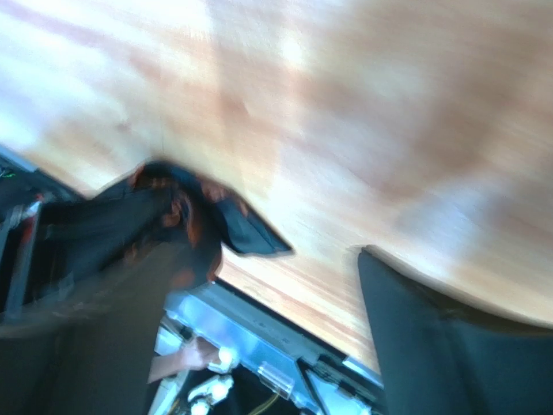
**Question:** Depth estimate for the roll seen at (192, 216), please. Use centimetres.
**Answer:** About 21.9 centimetres from the camera.

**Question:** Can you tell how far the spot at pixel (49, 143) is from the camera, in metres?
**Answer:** That's 0.373 metres.

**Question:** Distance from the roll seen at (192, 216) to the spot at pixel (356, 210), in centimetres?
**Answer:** About 10.3 centimetres.

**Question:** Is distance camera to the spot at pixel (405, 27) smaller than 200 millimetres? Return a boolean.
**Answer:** true

